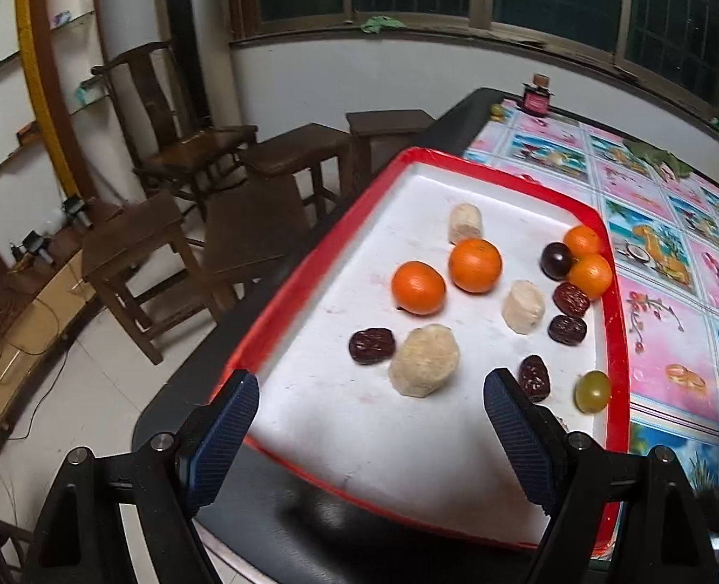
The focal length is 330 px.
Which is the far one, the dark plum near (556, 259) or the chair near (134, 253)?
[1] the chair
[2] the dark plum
1

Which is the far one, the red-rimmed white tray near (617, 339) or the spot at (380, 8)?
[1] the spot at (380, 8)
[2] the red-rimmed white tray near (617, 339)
1

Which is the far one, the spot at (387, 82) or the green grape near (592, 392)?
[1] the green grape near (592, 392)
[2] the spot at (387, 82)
2

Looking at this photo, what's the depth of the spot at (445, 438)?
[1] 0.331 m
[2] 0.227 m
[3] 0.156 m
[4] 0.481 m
3

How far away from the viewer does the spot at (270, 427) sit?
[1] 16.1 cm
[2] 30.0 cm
1

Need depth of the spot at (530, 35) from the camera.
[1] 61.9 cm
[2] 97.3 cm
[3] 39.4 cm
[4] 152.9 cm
2

